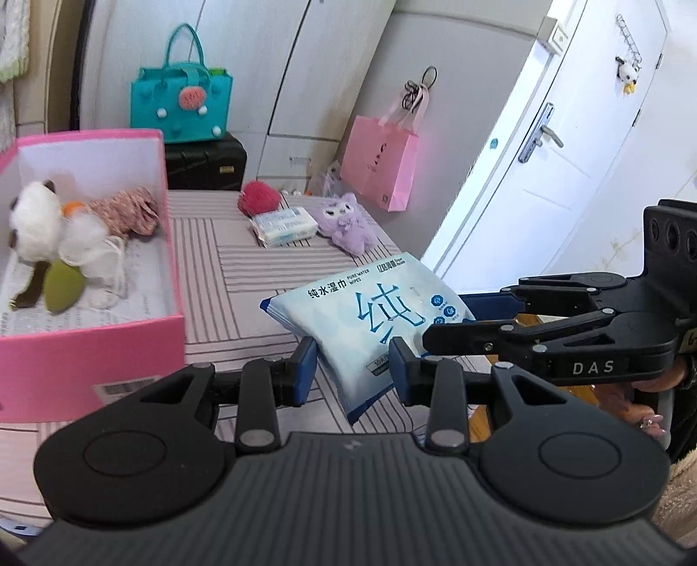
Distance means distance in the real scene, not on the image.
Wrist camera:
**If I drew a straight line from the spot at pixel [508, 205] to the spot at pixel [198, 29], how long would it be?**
45.8 inches

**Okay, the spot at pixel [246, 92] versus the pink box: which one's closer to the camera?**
The pink box

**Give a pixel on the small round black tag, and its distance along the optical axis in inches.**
Not visible

